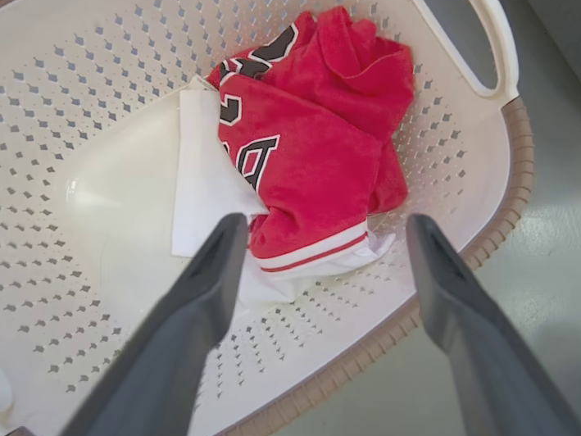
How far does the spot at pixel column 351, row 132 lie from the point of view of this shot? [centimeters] Approximately 26 centimeters.
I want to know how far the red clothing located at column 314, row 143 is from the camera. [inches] The depth is 11 inches.
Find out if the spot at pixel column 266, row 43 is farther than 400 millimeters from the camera No.
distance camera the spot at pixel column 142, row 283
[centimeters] It's about 29 centimeters away.
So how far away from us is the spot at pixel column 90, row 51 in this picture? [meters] Approximately 0.22 meters.
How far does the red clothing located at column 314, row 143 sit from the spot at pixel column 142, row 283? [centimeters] It comes to 16 centimeters.
